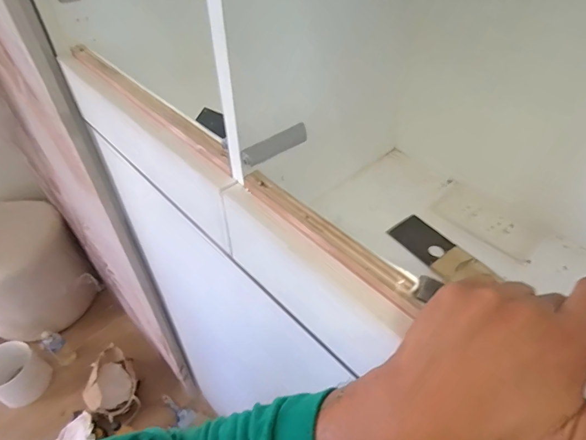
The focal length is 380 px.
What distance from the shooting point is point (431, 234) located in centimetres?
44.6

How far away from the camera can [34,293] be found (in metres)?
1.573

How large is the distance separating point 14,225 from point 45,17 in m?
1.072

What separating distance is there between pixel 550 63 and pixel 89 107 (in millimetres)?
676

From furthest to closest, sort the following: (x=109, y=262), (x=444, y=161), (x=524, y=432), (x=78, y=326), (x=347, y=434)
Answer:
(x=78, y=326)
(x=109, y=262)
(x=444, y=161)
(x=347, y=434)
(x=524, y=432)

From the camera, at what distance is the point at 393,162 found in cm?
55.3

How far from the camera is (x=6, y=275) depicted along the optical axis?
4.753ft

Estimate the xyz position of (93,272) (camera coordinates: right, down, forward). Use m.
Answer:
(-0.827, 0.220, 1.609)

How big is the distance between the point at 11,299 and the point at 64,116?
49.15 inches

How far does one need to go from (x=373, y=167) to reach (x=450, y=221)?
135 millimetres

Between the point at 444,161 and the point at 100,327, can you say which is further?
the point at 100,327

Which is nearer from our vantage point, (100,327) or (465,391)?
(465,391)

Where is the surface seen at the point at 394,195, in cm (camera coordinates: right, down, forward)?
(13.6, -3.2, 50.2)

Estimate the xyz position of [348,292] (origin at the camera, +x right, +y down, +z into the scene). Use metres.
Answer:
(0.045, 0.058, 0.301)

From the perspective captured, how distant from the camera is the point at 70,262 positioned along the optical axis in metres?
1.536

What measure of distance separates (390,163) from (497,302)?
350mm

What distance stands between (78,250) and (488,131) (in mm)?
1525

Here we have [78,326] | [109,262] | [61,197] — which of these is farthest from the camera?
[78,326]

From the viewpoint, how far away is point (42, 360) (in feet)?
4.954

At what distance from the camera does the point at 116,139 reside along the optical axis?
693mm

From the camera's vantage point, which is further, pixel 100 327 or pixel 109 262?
pixel 100 327

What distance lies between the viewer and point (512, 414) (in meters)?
0.195

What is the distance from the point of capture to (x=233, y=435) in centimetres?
29.5
